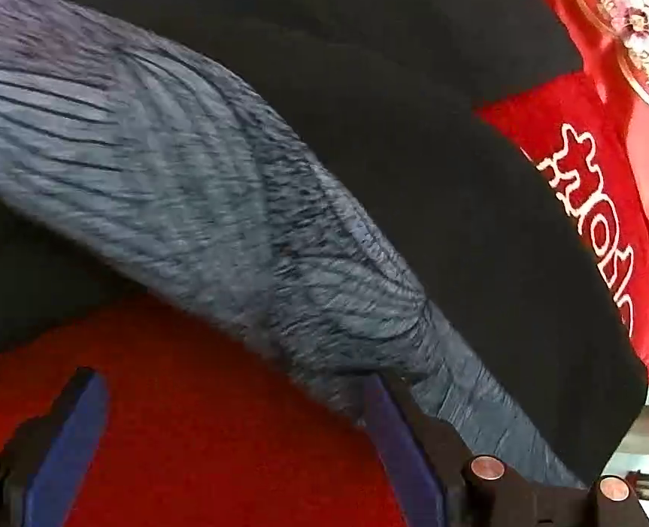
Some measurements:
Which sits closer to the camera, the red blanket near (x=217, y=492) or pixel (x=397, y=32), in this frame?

The red blanket near (x=217, y=492) is nearer.

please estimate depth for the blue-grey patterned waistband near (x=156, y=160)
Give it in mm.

It's roughly 101 mm from the lens.

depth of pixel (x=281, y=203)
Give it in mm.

115 mm.

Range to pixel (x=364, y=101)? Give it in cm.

The depth is 14.8 cm.

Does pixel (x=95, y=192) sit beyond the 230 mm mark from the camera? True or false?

false

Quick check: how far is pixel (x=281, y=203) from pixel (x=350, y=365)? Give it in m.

They're about 0.045 m apart.

